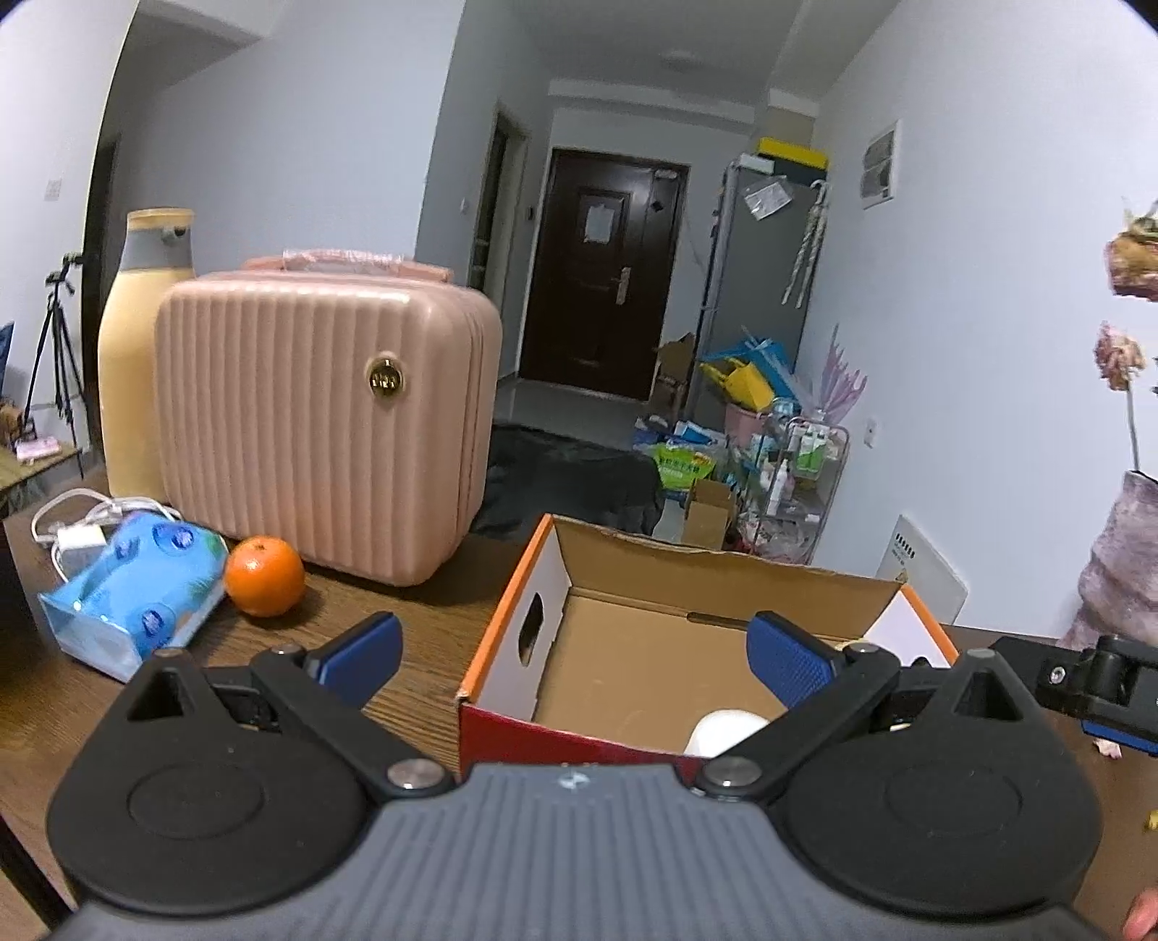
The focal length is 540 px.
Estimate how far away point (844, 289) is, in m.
2.064
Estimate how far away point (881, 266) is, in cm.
166.6
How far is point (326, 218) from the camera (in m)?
2.371
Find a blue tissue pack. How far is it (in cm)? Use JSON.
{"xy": [154, 586], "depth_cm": 27.4}
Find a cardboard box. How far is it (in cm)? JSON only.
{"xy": [709, 507], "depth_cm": 205.2}
